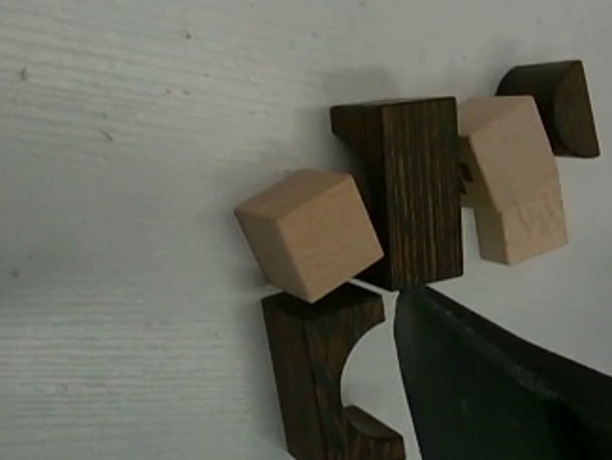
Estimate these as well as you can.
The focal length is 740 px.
Q: A vertical partition drawn in the image halfway between the dark arch block at pixel (332, 383) and the dark half-round splits the picture in two. Which part holds the dark arch block at pixel (332, 383): right or left?
A: left
Q: If this image had been mistakenly mirrored left-to-right, on which side of the dark upright block at pixel (418, 187) would the dark half-round appear, left or right?
A: left
Q: Pushing a blind up over this picture from the bottom, which disappears first: the dark arch block at pixel (332, 383) or the dark half-round?
A: the dark arch block
Q: If the gripper is at the image centre, which way, right or left, must it move in the image to get away from the dark upright block at pixel (418, 187)?
A: left
